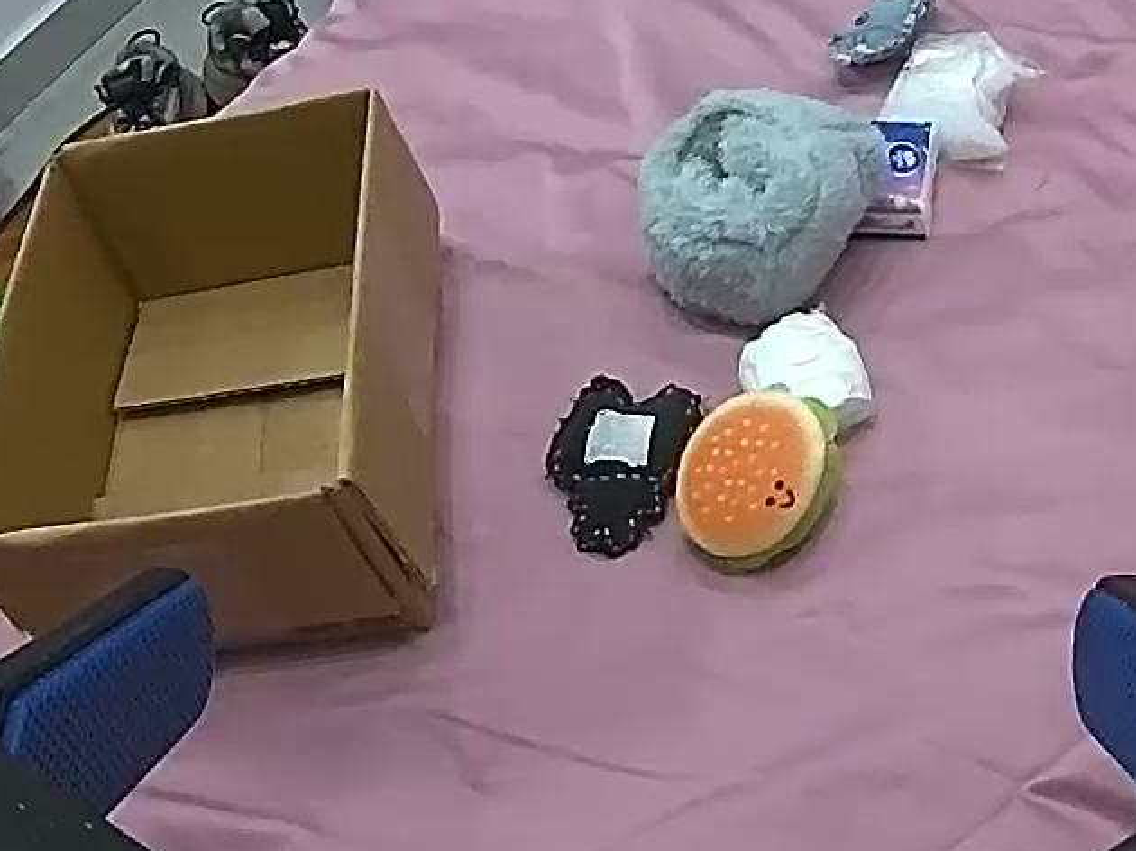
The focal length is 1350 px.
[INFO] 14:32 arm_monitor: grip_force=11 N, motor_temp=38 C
Operator: Let me know the depth of the empty open cardboard box at [222, 384].
Robot: 56.4 cm.
Operator: How wide should I open the fingers to get around the object at [758, 480]?
Robot: 5.3 cm.
Operator: Tell me which of the object at [758, 480] and the white bag at [952, 92] is more distant from the lens.
Robot: The white bag.
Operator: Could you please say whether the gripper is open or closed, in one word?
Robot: Open
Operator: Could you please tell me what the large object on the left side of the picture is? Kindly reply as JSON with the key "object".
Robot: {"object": "open cardboard box"}
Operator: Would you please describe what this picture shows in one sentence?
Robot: Several soft and wrapped items, including a fluffy blue-grey object and an orange fruit-shaped item with a smiley face, lie on a pink cloth beside an empty cardboard box.
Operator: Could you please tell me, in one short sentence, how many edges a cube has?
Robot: A cube has twelve edges.
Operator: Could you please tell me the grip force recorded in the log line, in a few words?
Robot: 11 N
